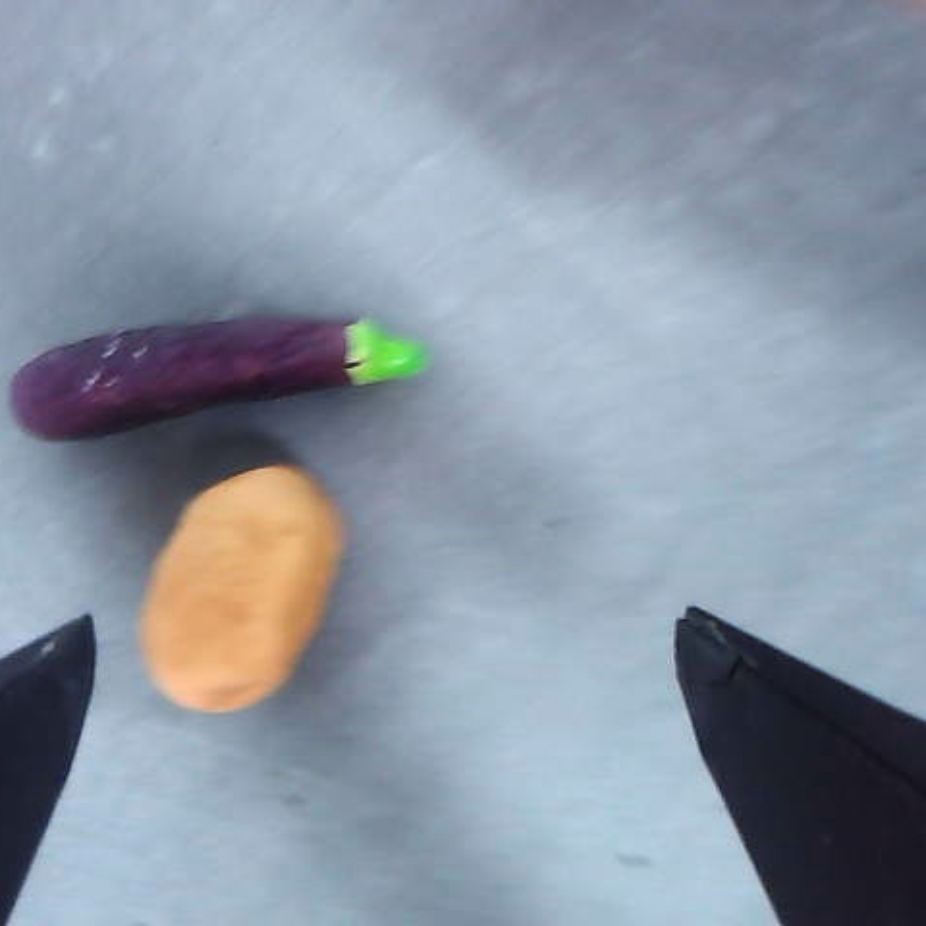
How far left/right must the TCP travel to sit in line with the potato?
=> 50mm to the left.
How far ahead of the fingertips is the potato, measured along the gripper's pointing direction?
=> ~153mm.
